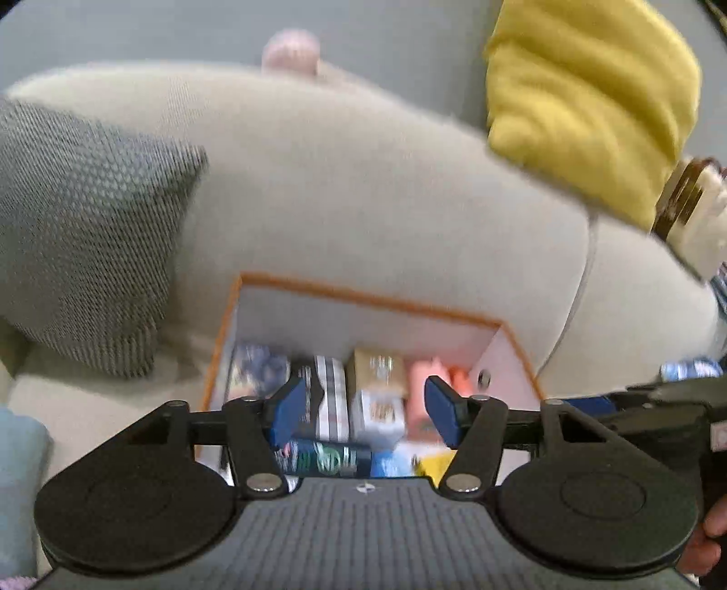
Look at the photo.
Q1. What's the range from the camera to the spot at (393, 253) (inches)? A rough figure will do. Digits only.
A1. 13

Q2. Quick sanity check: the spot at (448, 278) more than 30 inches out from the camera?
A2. No

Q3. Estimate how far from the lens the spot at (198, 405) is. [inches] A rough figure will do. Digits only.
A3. 12

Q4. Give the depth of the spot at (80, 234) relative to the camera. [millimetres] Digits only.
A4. 178

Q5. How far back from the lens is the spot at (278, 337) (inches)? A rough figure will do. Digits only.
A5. 14

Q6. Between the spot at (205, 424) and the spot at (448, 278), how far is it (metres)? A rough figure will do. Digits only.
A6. 0.32

